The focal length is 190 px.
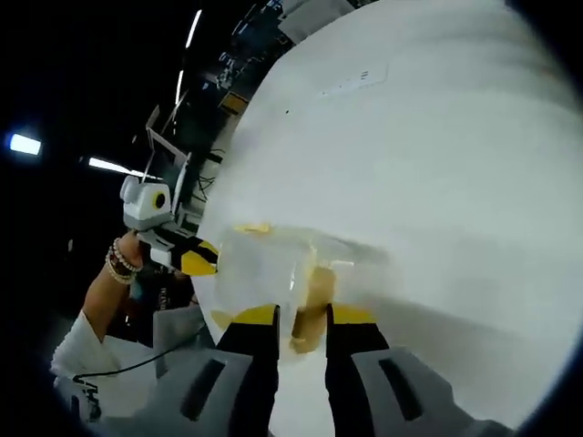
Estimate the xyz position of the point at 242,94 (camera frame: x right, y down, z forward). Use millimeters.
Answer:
(-1559, -3543, 4335)

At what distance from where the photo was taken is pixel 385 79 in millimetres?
202

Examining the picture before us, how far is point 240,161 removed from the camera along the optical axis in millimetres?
551

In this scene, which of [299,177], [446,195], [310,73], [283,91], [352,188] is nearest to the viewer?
[446,195]

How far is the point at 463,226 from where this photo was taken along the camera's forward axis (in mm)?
108

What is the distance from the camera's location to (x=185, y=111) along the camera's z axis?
4410mm

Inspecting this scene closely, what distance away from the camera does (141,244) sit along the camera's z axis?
0.23 metres

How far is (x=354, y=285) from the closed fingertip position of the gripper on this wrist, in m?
0.06

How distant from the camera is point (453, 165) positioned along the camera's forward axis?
122 millimetres

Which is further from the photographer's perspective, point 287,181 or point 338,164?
point 287,181

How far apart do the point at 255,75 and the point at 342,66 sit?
17.928 ft

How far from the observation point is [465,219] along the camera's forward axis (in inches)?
4.25

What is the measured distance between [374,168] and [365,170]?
0.037 ft

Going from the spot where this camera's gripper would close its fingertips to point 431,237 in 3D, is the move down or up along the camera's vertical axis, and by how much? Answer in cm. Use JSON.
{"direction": "up", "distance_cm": 4.3}

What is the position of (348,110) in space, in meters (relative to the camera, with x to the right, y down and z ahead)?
(0.073, -0.165, 0.245)

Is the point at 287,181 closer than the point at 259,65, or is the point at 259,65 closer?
the point at 287,181

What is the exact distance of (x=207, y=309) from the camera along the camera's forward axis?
46.0 cm

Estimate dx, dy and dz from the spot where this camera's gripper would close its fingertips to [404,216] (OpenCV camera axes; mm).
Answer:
(81, -60, 25)

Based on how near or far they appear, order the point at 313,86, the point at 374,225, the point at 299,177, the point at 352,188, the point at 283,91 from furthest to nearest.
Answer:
the point at 283,91
the point at 313,86
the point at 299,177
the point at 352,188
the point at 374,225

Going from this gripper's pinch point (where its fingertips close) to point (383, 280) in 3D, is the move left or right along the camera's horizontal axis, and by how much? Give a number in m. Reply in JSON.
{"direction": "right", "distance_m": 0.062}

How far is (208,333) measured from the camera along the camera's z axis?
46.3cm

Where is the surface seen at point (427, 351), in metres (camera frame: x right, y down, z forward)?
(0.099, 0.100, 0.097)

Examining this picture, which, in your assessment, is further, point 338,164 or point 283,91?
point 283,91

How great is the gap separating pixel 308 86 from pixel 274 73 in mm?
529

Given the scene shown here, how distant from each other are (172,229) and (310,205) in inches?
8.81

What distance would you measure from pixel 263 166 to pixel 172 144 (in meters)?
0.57

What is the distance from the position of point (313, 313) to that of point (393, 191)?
0.13m
